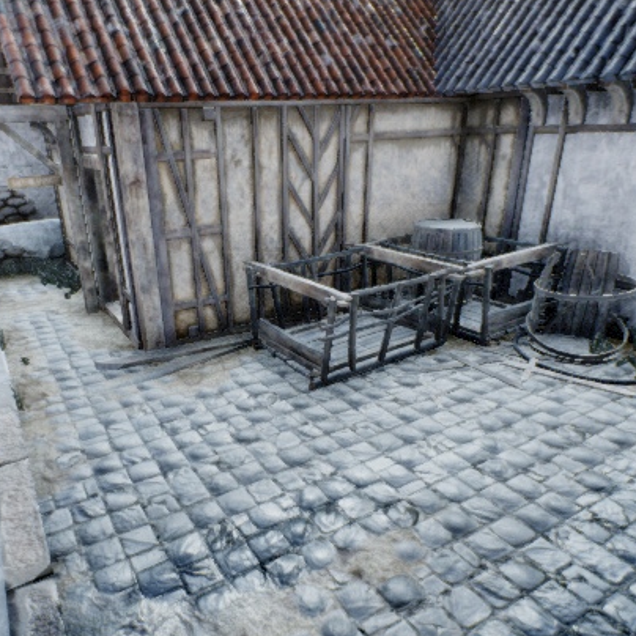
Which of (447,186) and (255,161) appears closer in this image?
(255,161)

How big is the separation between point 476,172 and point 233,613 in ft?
23.8

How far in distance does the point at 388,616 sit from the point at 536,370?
3.78 meters

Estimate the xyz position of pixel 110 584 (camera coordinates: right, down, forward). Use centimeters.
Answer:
(-131, 169, 295)

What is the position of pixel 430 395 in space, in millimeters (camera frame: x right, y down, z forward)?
(1119, 817, 5338)

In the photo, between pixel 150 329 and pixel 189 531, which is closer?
pixel 189 531

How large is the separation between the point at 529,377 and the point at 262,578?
3.94 metres

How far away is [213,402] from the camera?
5127 mm

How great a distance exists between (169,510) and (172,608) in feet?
2.81

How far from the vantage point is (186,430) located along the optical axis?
15.1ft

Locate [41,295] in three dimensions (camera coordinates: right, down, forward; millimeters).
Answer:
(-4986, -406, 8522)

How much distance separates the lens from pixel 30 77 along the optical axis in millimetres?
4656

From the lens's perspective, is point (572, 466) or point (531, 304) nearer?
point (572, 466)

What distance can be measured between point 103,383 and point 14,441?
131cm

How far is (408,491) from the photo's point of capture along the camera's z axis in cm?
393

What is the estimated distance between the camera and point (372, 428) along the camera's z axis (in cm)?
475

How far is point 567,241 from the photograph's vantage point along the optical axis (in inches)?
287

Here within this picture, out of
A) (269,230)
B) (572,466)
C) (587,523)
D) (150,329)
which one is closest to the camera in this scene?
(587,523)

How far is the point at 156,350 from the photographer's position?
241 inches

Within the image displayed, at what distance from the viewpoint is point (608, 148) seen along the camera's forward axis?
6697 millimetres

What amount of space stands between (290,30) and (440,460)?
5.56 metres

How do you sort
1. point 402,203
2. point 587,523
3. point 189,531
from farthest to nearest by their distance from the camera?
point 402,203
point 587,523
point 189,531

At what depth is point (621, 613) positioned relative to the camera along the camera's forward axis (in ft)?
9.95
